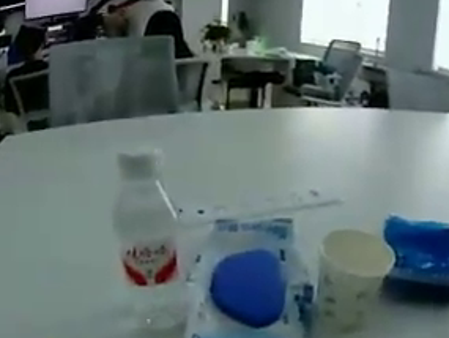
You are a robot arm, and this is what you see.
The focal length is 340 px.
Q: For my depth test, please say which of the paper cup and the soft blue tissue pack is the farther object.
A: the soft blue tissue pack
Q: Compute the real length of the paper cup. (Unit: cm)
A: 9 cm
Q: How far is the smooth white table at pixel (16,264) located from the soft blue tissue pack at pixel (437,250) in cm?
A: 55 cm
